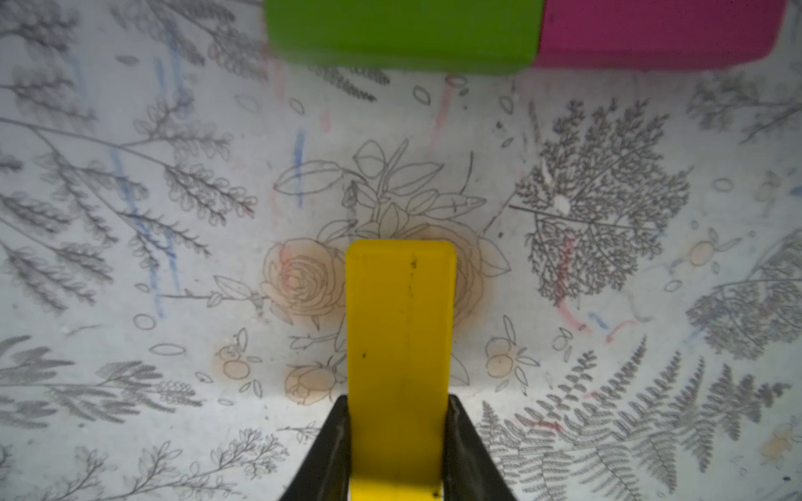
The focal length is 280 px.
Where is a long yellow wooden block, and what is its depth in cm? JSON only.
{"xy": [399, 274], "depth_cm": 7.6}
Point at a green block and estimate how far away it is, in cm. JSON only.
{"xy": [447, 35], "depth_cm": 6.3}
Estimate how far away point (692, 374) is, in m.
0.118
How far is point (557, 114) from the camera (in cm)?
8.4
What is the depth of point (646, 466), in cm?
13.3
